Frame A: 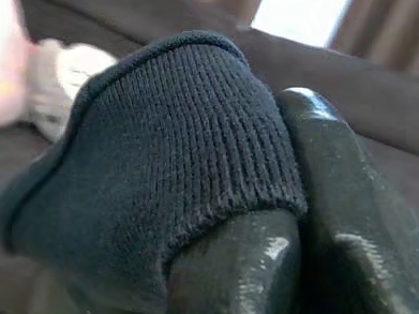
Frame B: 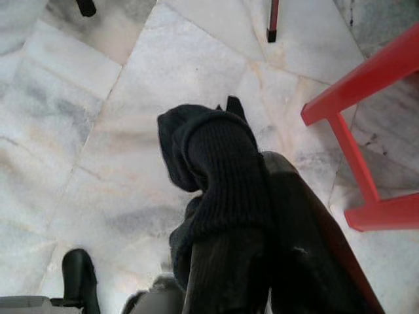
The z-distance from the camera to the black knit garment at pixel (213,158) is 7.1 cm.
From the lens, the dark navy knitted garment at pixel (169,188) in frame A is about 7.2 cm away.
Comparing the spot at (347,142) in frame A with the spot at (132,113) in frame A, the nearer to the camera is the spot at (347,142) in frame A.
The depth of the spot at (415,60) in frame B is 35.8 cm.
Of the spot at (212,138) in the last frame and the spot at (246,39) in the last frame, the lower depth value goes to the spot at (212,138) in the last frame.
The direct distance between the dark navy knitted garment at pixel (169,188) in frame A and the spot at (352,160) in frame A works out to 2.9 cm.
